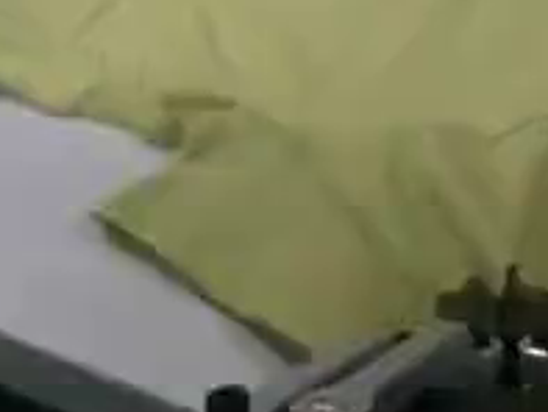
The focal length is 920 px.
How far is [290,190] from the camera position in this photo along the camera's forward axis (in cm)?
28.9

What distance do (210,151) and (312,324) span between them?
0.278 feet

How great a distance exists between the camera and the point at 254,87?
0.34 metres

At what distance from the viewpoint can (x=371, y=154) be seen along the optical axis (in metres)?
0.30

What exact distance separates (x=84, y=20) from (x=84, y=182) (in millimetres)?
108

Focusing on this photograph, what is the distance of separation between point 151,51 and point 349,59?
7.7cm

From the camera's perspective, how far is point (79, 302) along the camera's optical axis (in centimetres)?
27.3

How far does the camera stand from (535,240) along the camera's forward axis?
254 millimetres

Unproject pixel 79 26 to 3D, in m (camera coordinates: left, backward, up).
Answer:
(0.077, -0.393, 0.073)

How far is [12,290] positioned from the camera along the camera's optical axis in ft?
0.92

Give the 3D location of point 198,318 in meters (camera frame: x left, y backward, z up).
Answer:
(0.019, -0.263, -0.030)

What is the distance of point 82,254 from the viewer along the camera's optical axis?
0.948ft

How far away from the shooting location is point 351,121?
0.32 m

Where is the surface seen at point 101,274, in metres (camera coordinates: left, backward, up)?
(0.047, -0.281, -0.019)

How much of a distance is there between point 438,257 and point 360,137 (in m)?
0.07

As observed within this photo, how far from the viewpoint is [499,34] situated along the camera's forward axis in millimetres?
363
